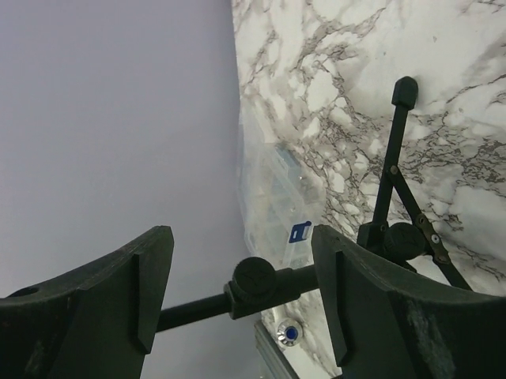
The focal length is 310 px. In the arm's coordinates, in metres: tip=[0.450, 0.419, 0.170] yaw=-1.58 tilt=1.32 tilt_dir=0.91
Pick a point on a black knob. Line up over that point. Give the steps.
Black knob: at (405, 241)
Where the gripper would land: (470, 202)
Offset right in the image ≈ 0.003 m
Offset up in the image ≈ -0.017 m
Image right, in the arm's axes = (cos(yaw), sin(yaw)) = (cos(-1.58), sin(-1.58)) = (-0.009, -1.000)
Image up, in the arm's axes = (-sin(yaw), cos(yaw)) = (1.000, -0.009)
Move = offset right × image right + offset up × image up = 0.003 × (-0.009, -1.000) + (-0.017) × (1.000, -0.009) = (-0.017, -0.003) m
New position = tip + move = (0.450, 0.419) + (-0.017, -0.003) = (0.433, 0.416) m
Length of the move = √((-0.017)² + (-0.003)²) = 0.017 m
Lined up before moving (within 0.02 m)? 0.017 < 0.02, so yes
